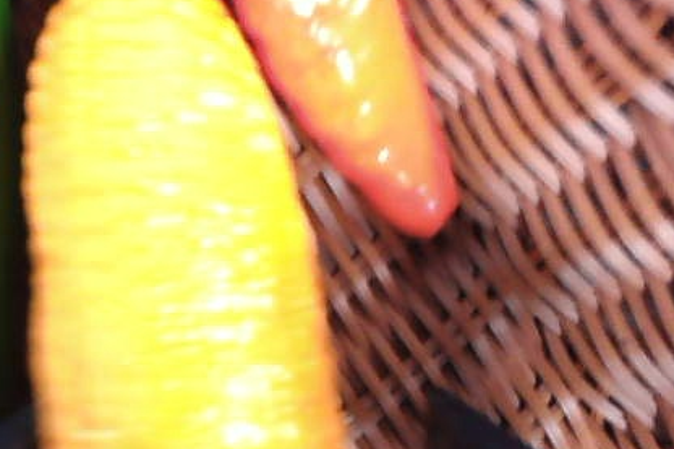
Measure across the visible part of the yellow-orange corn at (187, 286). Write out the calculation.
Physical span: about 4.2 cm
Endpoints: (33, 303), (318, 272)
Apparent span = sqrt((318 - 33)^2 + (303 - 272)^2) = 287 px
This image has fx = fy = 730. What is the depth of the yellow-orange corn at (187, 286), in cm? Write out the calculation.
Depth = focal length * physical span / apparent span = 730 * 4.2 / 287 = 10.7 cm
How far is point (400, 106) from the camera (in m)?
0.125
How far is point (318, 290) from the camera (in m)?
0.113
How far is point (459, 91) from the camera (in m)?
0.129
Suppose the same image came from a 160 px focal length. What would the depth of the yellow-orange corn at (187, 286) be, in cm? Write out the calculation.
Depth = focal length * physical span / apparent span = 160 * 4.2 / 287 = 2.3 cm
